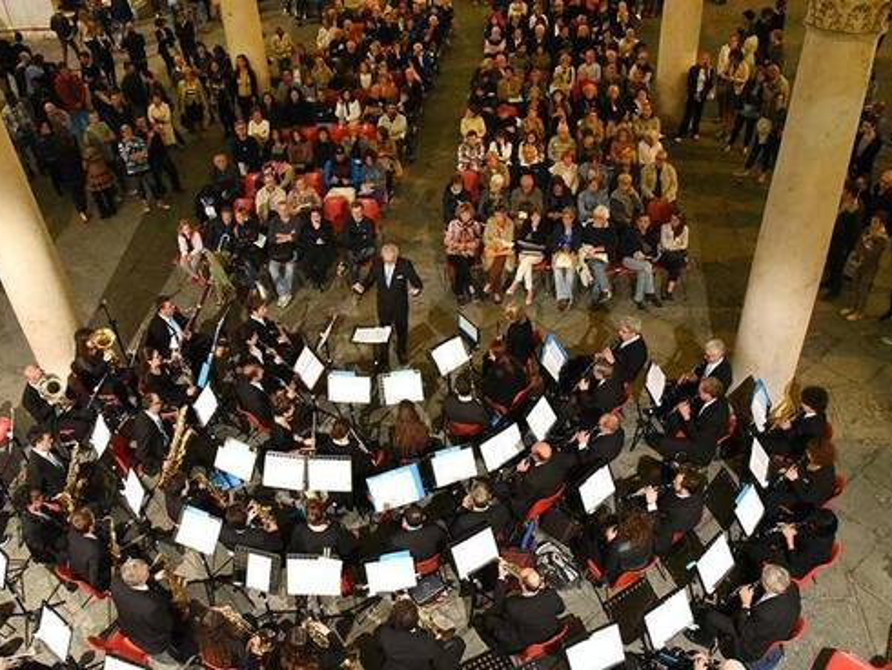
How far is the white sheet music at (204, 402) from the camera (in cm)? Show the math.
Edge pixels: (210, 384), (200, 425)
Physical span ~ 39.8 cm
Apparent span = sqrt((210 - 200)**2 + (425 - 384)**2) = 42 px
Focal length ~ 860 px
Depth = focal length * physical span / apparent span = 860 * 39.8 / 42 = 815.0 cm
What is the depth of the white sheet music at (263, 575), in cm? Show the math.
Edge pixels: (260, 552), (260, 593)
Physical span ~ 31.3 cm
Apparent span = 593 - 552 = 41 px
Depth = focal length * physical span / apparent span = 860 * 31.3 / 41 = 656.5 cm
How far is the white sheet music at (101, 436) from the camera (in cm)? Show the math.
Edge pixels: (105, 420), (95, 455)
Physical span ~ 33.2 cm
Apparent span = sqrt((105 - 95)**2 + (455 - 420)**2) = 36 px
Depth = focal length * physical span / apparent span = 860 * 33.2 / 36 = 793.1 cm
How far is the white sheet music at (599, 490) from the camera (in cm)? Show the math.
Edge pixels: (608, 466), (585, 513)
Physical span ~ 43.1 cm
Apparent span = sqrt((608 - 585)**2 + (513 - 466)**2) = 52 px
Depth = focal length * physical span / apparent span = 860 * 43.1 / 52 = 712.8 cm
